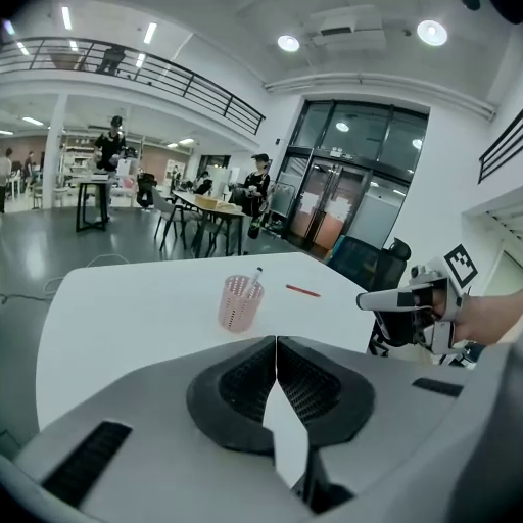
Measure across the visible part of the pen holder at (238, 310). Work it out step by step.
Real size ≈ 12.5 cm
Edge pixels: (227, 329), (248, 278)
Apparent size = √((248 - 227)² + (329 - 278)²) = 55 px
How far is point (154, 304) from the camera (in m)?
0.299
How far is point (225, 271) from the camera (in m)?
0.547
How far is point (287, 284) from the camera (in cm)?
61.3
